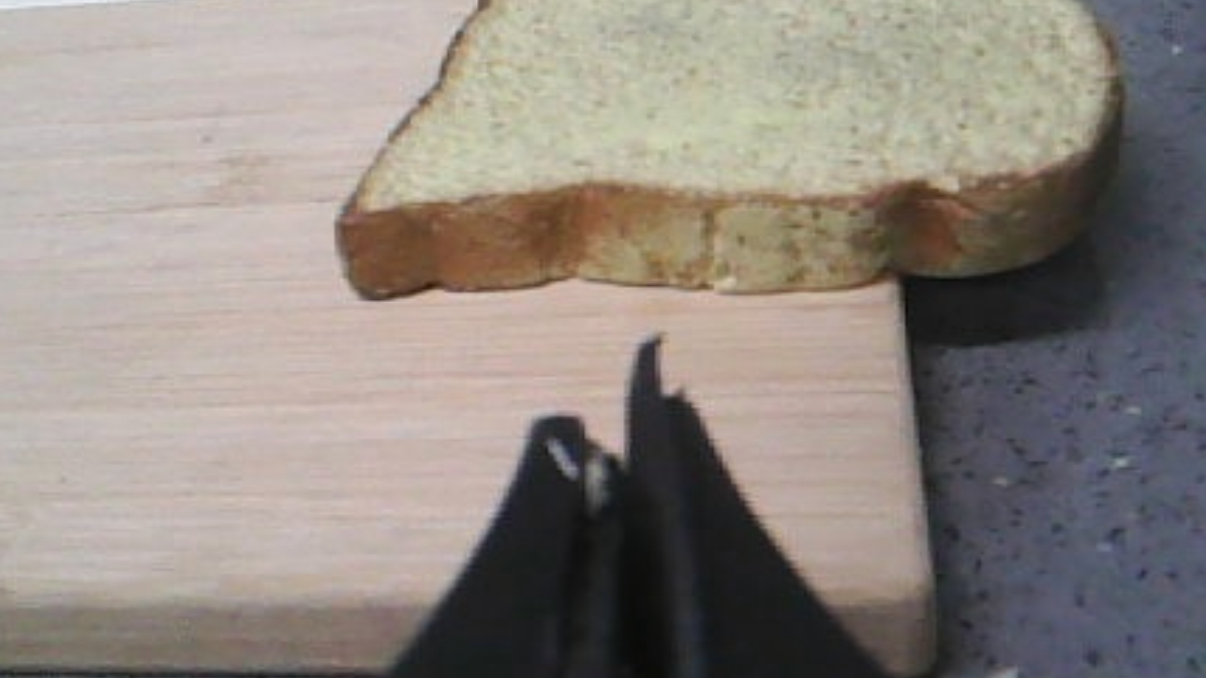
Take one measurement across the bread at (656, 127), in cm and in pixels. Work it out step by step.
True size ≈ 14.1 cm
Edge pixels: (396, 131), (1121, 122)
Size in pixels = √((1121 − 396)² + (131 − 122)²) = 725 px
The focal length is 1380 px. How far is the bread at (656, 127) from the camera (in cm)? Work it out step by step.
Distance from the camera = focal length × true size ÷ size in pixels = 1380 × 14.1 ÷ 725 = 26.8 cm
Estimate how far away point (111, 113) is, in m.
0.350
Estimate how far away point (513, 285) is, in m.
0.260
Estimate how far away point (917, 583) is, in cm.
18.5
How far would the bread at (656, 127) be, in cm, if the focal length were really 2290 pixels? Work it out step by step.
Distance from the camera = focal length × true size ÷ size in pixels = 2290 × 14.1 ÷ 725 = 44.5 cm
